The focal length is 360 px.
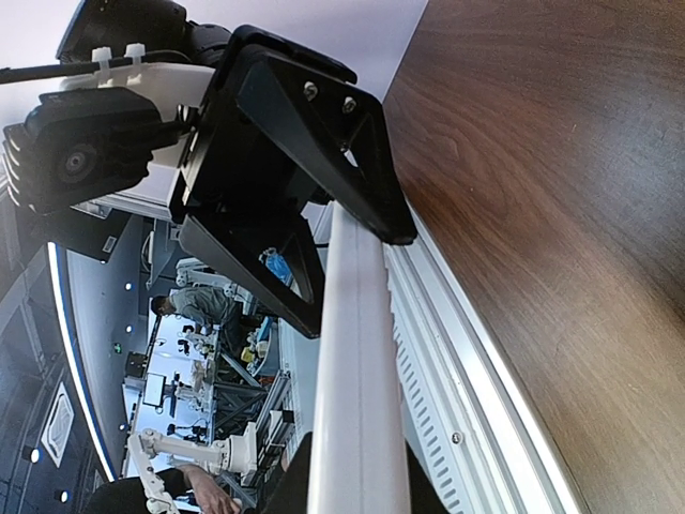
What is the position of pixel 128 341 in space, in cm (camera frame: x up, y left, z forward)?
(-122.5, 310.0, 442.1)

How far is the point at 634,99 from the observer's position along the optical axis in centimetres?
17.7

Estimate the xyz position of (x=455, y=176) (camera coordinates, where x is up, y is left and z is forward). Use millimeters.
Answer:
(85, -117, 375)

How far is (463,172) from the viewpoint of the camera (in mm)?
359

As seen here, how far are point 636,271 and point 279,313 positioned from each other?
20.0cm

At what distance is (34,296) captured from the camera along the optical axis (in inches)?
120.52

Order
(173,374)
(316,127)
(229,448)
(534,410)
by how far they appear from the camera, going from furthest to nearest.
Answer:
(173,374), (229,448), (534,410), (316,127)

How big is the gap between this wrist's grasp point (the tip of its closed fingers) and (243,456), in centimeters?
93.0

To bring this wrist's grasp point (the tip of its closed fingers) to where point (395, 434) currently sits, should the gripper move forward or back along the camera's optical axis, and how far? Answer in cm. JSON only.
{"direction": "back", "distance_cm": 3.6}

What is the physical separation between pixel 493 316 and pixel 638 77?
0.713 feet

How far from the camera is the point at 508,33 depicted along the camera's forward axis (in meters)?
0.32

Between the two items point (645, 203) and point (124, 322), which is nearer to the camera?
point (645, 203)

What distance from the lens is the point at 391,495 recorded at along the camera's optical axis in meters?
0.05

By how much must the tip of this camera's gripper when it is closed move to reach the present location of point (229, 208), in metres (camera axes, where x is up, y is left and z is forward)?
(0.076, 0.056, 0.070)

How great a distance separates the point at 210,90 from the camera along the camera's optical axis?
12.9 centimetres

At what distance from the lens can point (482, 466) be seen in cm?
23.9

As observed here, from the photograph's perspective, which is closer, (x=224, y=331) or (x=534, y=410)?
(x=534, y=410)

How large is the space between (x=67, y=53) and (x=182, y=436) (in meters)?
3.83

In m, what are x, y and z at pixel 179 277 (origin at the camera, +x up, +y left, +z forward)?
(-0.091, 0.657, 1.317)

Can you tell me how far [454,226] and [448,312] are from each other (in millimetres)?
87

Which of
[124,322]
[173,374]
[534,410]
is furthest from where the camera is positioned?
[124,322]

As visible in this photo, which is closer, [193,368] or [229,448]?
[229,448]

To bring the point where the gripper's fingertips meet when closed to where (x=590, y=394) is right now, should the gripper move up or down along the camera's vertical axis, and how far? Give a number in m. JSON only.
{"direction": "down", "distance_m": 0.032}

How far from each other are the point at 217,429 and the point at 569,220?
3.51 m

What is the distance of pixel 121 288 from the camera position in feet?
14.08

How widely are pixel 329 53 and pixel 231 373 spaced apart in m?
3.37

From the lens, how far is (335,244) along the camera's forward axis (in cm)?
10.8
